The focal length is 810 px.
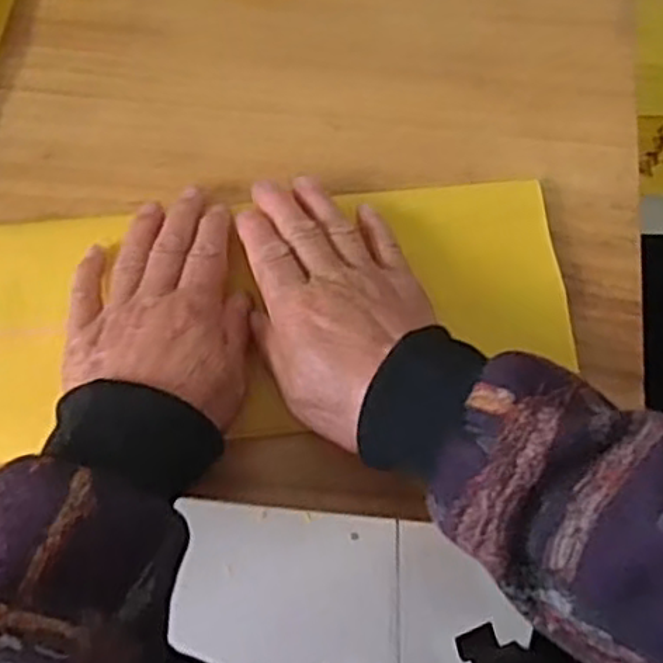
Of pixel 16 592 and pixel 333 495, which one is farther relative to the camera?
pixel 333 495

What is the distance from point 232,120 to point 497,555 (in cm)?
28.3

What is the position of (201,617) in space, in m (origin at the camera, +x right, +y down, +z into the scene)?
(-0.118, 0.263, 0.832)

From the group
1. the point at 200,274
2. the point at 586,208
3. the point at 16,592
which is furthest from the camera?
the point at 586,208

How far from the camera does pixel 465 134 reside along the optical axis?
18.11 inches

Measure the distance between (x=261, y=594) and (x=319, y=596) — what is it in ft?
0.196

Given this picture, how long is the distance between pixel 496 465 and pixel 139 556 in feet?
0.465

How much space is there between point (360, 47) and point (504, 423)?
26.8 cm

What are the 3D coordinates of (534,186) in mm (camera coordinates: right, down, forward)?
(114, -82, 440)

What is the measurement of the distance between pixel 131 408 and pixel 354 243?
13.2cm

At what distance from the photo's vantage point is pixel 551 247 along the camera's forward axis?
0.427 m

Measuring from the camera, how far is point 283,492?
1.375ft

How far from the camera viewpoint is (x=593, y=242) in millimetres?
442

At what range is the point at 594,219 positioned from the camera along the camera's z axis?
44.5cm

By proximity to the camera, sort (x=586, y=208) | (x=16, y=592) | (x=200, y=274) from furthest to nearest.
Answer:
(x=586, y=208) → (x=200, y=274) → (x=16, y=592)

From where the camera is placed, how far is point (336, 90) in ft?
1.551

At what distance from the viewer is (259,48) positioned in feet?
1.589

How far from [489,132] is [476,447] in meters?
0.216

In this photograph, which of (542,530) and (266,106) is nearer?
(542,530)

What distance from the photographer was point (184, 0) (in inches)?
19.50

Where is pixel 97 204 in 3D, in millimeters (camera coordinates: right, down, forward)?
(-128, -72, 457)

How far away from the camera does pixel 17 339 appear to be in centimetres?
43.4
